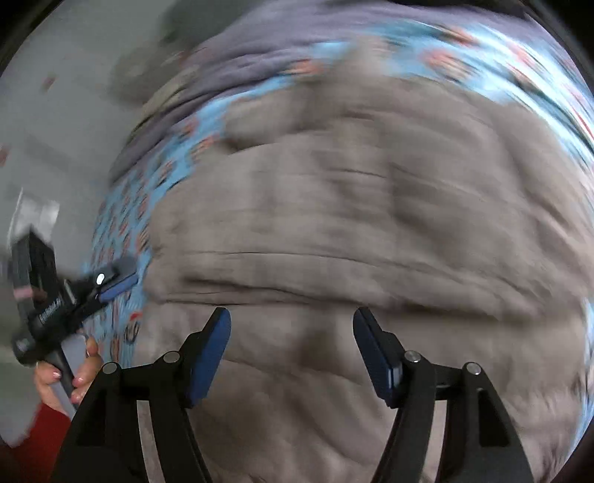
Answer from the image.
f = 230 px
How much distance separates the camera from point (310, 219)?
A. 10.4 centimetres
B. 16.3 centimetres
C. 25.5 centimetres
B
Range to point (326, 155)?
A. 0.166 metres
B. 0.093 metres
A
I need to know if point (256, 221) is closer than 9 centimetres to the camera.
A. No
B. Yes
A
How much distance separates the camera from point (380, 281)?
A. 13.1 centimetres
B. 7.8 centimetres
A
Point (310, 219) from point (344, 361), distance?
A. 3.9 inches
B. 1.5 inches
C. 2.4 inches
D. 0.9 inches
A
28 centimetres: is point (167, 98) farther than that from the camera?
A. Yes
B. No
A
